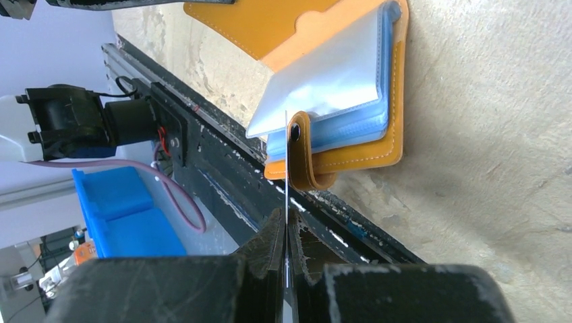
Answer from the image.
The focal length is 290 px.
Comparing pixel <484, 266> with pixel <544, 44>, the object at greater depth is pixel <484, 266>.
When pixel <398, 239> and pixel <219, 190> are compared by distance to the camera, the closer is pixel <398, 239>.
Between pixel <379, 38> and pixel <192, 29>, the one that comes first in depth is pixel <379, 38>.
